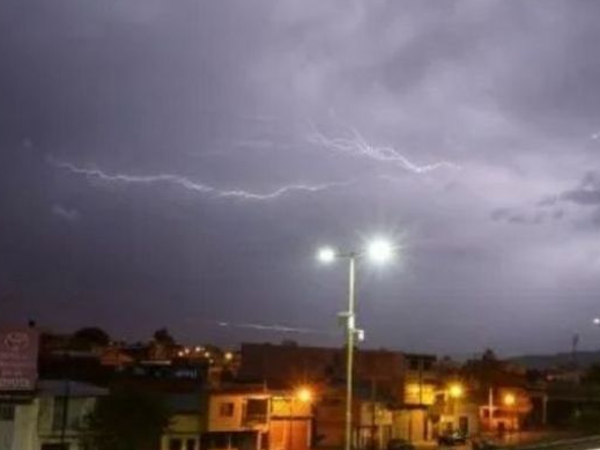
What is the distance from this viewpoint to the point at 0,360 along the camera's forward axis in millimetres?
43935

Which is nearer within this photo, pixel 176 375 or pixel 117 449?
pixel 117 449

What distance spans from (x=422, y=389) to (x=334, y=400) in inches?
506

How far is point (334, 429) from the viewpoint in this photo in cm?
6594

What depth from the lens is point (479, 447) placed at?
66.6 meters

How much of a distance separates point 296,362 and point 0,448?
38.0 m

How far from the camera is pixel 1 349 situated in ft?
145

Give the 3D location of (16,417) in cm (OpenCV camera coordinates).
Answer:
(-1431, 993, 4483)

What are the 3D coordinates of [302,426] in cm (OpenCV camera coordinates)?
(25, 1516, 6265)

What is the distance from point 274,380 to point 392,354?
42.5 ft

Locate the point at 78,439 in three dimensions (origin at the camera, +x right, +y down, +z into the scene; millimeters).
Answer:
(-11754, 11575, 46482)

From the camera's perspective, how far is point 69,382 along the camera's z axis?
47.7 m

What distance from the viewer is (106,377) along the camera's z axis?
61.3 meters

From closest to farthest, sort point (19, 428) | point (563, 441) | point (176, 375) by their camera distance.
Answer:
point (19, 428), point (176, 375), point (563, 441)

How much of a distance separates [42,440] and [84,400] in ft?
10.5

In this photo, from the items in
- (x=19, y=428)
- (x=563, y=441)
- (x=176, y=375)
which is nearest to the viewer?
(x=19, y=428)

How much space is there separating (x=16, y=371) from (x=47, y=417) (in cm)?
311

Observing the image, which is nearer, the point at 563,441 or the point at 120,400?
the point at 120,400

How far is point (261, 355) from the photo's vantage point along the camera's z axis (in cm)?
8068

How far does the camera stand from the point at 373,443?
6752 cm

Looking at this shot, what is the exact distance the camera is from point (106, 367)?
70453 mm

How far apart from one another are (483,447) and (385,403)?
957 cm

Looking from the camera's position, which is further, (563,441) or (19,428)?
(563,441)
